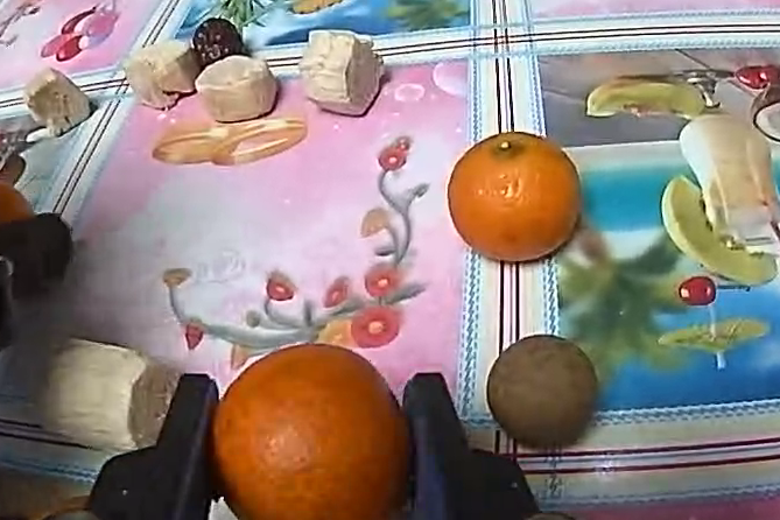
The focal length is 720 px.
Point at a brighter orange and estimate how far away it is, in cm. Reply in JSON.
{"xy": [518, 181], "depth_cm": 15.2}
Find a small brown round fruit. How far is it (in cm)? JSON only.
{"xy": [543, 386], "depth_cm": 12.3}
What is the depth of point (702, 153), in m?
0.17
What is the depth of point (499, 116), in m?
0.20
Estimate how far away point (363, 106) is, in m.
0.21
